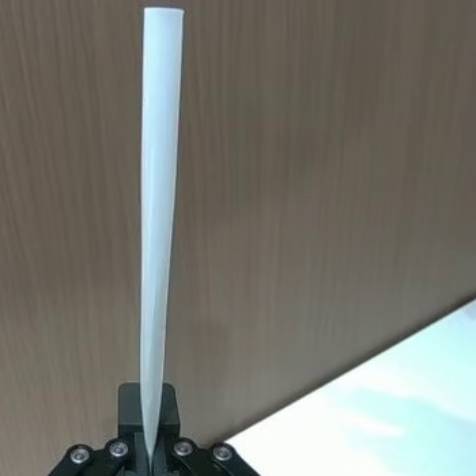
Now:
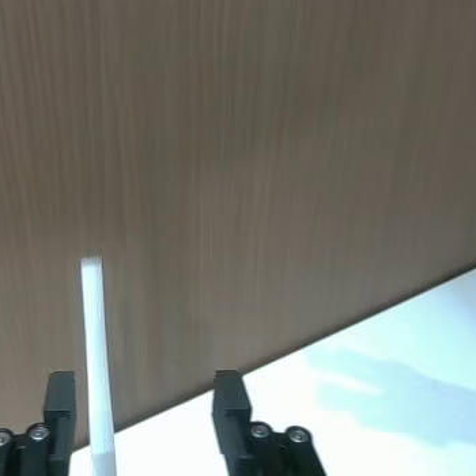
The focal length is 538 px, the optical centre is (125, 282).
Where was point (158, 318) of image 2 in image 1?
[173, 375]
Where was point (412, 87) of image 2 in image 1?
[413, 125]
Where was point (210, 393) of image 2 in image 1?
[229, 442]
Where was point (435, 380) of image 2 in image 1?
[458, 416]
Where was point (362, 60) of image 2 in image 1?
[361, 105]
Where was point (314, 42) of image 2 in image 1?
[313, 94]
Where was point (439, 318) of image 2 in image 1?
[457, 348]
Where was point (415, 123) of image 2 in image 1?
[418, 158]
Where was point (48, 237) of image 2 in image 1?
[58, 309]
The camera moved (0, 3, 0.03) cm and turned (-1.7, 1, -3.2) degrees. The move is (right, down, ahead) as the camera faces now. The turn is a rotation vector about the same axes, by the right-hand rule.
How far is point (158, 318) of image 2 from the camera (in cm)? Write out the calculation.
Match in image 1: (173, 375)
Lens distortion: small
With the camera's turn undone = (173, 375) rotated by (1.7, -1, 3.2) degrees = (159, 361)
Disparity in y = 361 - 318 = 43 px
Pixels from centre = 361 - 282 = 79 px
Depth = (focal length * move down - pixels from centre * move ahead) / disparity = (538 * 3 - 79 * 0.03) / 43 = (1614 - 2.37) / 43 = 1611.63 / 43 = 37.5 cm
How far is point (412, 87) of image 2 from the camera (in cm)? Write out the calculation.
Match in image 1: (413, 125)
Lens distortion: small
With the camera's turn undone = (413, 125) rotated by (1.7, -1, 3.2) degrees = (412, 125)
Disparity in y = 125 - 87 = 38 px
Pixels from centre = 125 - 282 = -157 px
Depth = (focal length * move down - pixels from centre * move ahead) / disparity = (538 * 3 - (-157) * 0.03) / 38 = (1614 - (-4.71)) / 38 = 1618.71 / 38 = 42.6 cm
